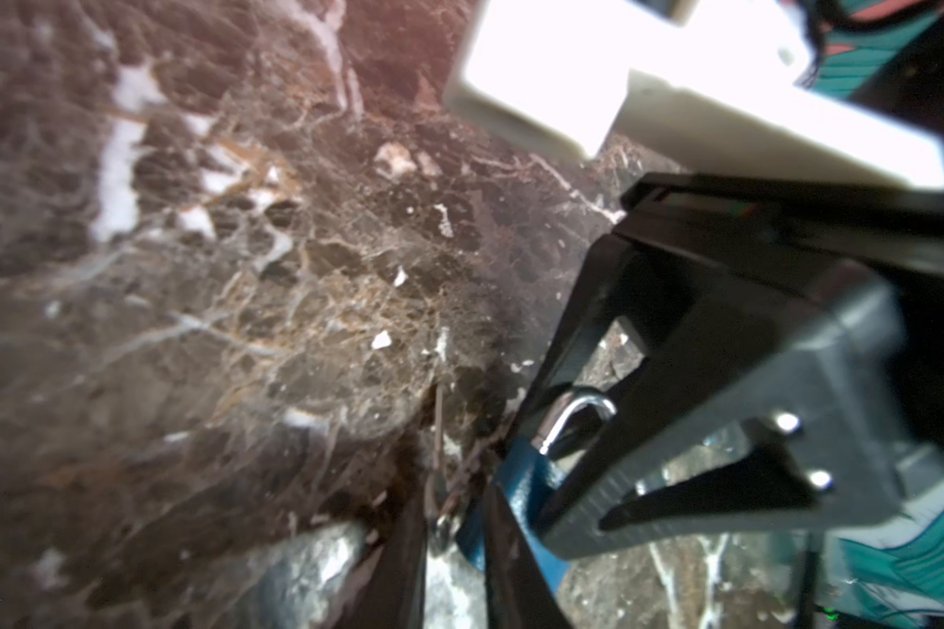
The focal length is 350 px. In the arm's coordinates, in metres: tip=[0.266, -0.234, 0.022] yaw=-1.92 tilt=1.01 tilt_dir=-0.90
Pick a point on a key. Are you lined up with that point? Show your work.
Key: at (438, 478)
Where the gripper would land if it went straight down: (424, 502)
Error right in the image ≈ 0.004 m
Error up in the image ≈ 0.006 m
Image right, in the arm's axes = (cos(yaw), sin(yaw)) = (cos(-1.92), sin(-1.92)) = (-0.342, -0.940)
Image up, in the arm's axes = (-sin(yaw), cos(yaw)) = (0.940, -0.342)
Move = error right × image right + error up × image up = 0.004 × (-0.342, -0.940) + 0.006 × (0.940, -0.342) = (0.004, -0.006) m
Goal = tip + move = (0.266, -0.234) + (0.004, -0.006) = (0.270, -0.240) m
Distance to move = √(0.004² + (-0.006)²) = 0.007 m
Lined up (within 0.02 m)? 0.007 < 0.02, so yes
